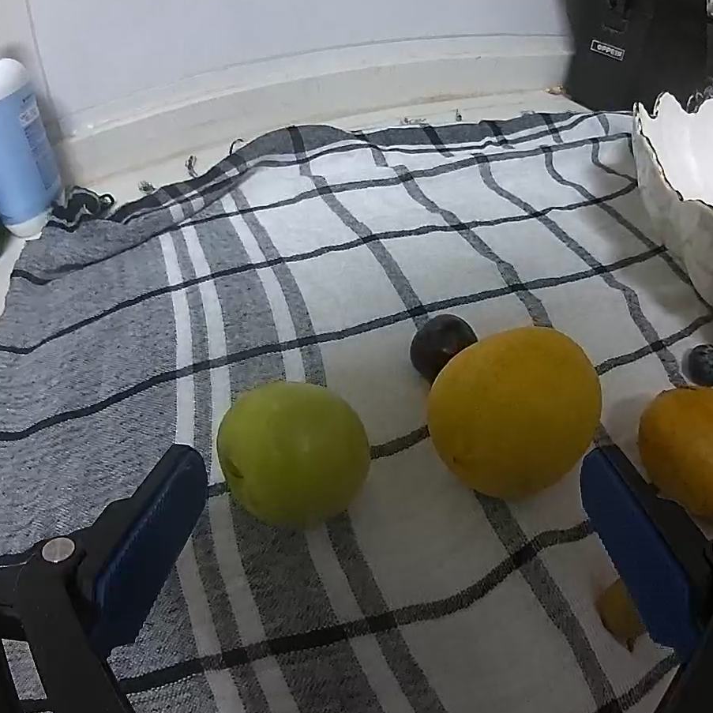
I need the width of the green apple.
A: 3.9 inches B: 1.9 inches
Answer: B
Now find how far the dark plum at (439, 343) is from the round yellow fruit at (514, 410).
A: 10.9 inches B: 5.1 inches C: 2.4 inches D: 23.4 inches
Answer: C
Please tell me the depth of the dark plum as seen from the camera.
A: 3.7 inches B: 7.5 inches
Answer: B
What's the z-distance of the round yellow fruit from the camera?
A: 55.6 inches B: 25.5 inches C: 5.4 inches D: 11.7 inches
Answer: C
